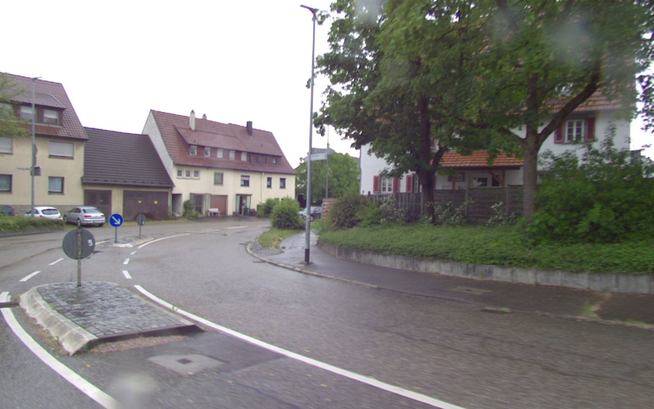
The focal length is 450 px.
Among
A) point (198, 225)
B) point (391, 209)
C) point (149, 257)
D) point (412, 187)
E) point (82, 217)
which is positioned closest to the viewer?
point (149, 257)

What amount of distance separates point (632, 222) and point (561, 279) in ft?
6.71

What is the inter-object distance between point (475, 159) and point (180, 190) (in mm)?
30070

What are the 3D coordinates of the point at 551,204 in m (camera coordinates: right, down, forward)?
(5.47, 0.02, 11.82)

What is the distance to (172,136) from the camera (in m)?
45.3

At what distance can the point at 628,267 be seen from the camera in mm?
9789

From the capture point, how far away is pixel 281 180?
5523 cm

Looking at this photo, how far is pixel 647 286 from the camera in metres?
9.53

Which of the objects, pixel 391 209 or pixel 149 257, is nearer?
pixel 149 257

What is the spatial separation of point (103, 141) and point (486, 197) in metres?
36.4

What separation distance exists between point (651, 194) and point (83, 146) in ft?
124

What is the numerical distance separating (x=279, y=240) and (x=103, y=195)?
22561 millimetres

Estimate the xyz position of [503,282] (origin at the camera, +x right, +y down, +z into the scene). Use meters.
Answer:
(4.10, 1.78, 11.10)

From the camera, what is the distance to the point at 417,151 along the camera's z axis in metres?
16.4

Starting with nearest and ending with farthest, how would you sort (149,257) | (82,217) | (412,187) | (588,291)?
(588,291) < (149,257) < (412,187) < (82,217)

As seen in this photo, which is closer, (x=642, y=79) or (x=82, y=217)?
(x=642, y=79)

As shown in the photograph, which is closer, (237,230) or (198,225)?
(237,230)

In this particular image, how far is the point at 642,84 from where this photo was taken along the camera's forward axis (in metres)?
12.3

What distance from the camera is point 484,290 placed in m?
10.3

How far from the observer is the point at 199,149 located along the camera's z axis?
4624 cm

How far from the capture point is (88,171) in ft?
121

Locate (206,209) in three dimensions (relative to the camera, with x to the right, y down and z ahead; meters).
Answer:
(-12.64, 0.57, 46.06)

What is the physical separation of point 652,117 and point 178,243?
1950 centimetres
